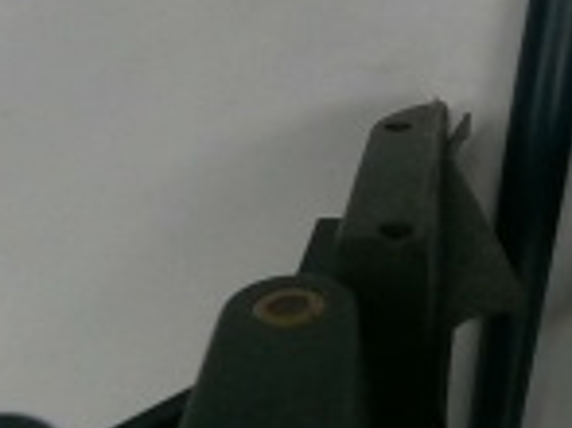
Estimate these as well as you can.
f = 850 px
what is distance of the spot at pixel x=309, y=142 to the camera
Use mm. 110 millimeters
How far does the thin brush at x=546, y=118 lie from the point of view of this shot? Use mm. 99 millimeters
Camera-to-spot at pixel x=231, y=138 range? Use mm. 113 millimeters
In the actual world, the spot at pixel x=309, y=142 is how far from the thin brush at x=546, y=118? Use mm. 31 millimeters
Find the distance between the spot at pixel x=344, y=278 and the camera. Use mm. 72 millimeters
